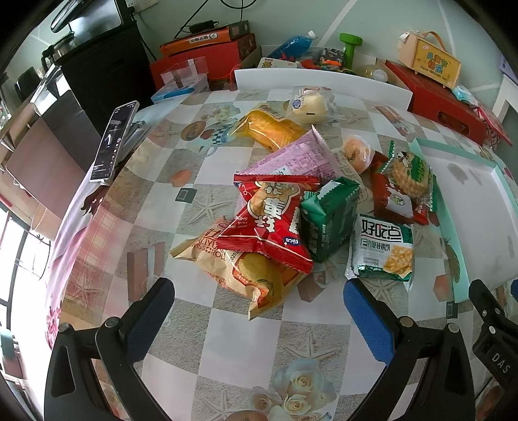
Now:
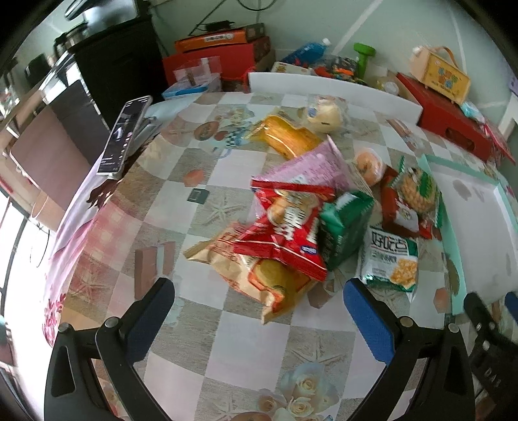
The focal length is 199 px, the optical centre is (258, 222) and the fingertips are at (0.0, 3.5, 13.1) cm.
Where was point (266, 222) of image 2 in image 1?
[246, 215]
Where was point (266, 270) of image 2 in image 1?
[250, 264]
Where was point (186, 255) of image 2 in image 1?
[173, 254]
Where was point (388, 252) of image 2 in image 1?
[380, 240]
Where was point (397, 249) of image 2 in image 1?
[390, 237]
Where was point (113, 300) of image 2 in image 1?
[108, 303]
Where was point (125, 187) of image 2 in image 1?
[115, 192]
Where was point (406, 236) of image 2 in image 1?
[399, 223]
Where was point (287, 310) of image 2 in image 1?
[274, 304]
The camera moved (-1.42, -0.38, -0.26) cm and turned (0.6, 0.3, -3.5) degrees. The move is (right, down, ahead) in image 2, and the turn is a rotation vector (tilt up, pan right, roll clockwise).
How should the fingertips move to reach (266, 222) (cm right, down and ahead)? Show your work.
Same point in image 1: (246, 215)
Lens distortion: small
Without the rotation = (246, 215) rotated by (-0.6, -0.3, 3.5) degrees = (245, 216)
Parallax in x = 245 - 266 = -21 px
Pixels from centre = 245 - 258 = -13 px
Depth = (focal length * move right - pixels from centre * move ahead) / parallax = (199 * (-1.42) - (-13) * (-0.26)) / (-21) = (-282.58 - 3.38) / (-21) = -285.96 / (-21) = 13.6 cm
Right of the camera = (x - centre x) * depth / focal length = (266 - 258) * 13.6 / 199 = 0.5 cm
Down from the camera = (y - centre y) * depth / focal length = (222 - 222) * 13.6 / 199 = 0.0 cm
From the fingertips = (right, down, depth) - fingertips = (0.5, 0.0, 13.6) - (0.0, 3.5, 13.1) = (0.5, -3.5, 0.5) cm
Is that point where the fingertips would close? no
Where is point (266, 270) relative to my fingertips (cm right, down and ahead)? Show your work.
Same point in image 1: (250, 264)
Lens distortion: small
Without the rotation = (250, 264) rotated by (-0.6, -0.3, 3.5) degrees = (246, 266)
Parallax in x = 246 - 266 = -20 px
Pixels from centre = 246 - 258 = -12 px
Depth = (focal length * move right - pixels from centre * move ahead) / parallax = (199 * (-1.42) - (-12) * (-0.26)) / (-20) = (-282.58 - 3.12) / (-20) = -285.7 / (-20) = 14.3 cm
Right of the camera = (x - centre x) * depth / focal length = (266 - 258) * 14.3 / 199 = 0.6 cm
Down from the camera = (y - centre y) * depth / focal length = (270 - 222) * 14.3 / 199 = 3.4 cm
From the fingertips = (right, down, depth) - fingertips = (0.6, 3.4, 14.3) - (0.0, 3.5, 13.1) = (0.6, -0.1, 1.2) cm
Is that point where the fingertips would close? maybe
